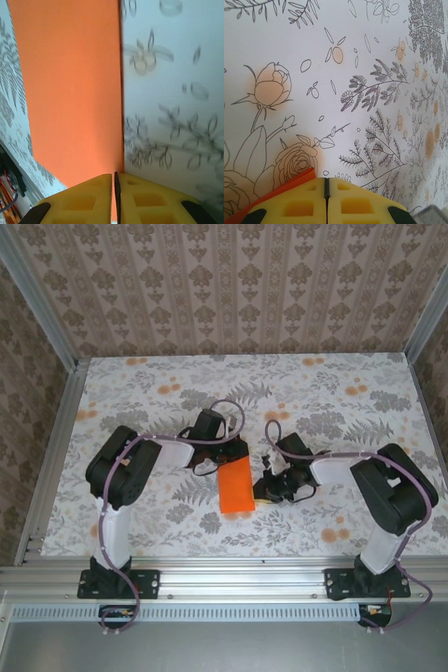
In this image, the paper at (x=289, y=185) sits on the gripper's left.
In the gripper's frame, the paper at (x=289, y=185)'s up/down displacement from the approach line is 0.9 cm up.
